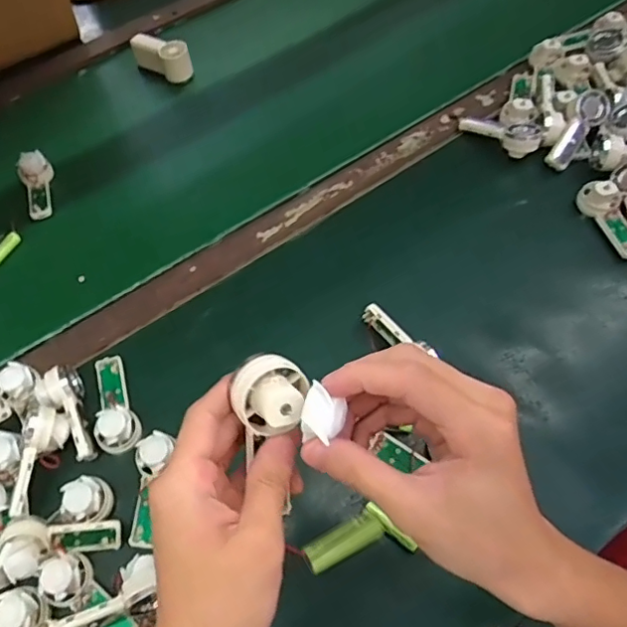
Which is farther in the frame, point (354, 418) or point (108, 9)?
point (108, 9)

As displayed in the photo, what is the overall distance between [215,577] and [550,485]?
0.359 m

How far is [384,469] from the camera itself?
10.49 inches

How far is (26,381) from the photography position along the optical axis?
485mm

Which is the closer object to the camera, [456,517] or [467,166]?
[456,517]

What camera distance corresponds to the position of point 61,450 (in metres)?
0.465

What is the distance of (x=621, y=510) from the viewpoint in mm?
473

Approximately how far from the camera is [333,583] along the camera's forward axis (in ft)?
1.422

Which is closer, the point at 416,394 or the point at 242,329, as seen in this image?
the point at 416,394

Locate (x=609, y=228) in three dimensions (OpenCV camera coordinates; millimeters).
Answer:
(304, -88, 610)

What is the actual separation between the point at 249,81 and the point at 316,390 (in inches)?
29.03

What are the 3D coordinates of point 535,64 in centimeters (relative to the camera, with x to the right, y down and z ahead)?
(27.6, -31.5, 73.4)

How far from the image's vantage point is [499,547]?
0.263 metres

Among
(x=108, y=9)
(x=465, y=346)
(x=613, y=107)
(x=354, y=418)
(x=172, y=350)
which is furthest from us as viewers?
(x=108, y=9)

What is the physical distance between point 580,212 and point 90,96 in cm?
66.3

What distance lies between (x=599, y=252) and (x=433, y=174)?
0.190 metres

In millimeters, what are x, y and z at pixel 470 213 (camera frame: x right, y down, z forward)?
(169, -110, 630)

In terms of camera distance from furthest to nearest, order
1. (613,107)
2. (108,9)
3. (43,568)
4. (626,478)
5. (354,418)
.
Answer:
(108,9), (613,107), (626,478), (43,568), (354,418)

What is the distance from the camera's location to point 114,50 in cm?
80.9

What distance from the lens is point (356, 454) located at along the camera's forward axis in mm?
267

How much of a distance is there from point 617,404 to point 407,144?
1.189ft

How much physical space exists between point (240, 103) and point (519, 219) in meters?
0.486

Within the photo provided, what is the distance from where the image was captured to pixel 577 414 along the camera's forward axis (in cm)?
51.2
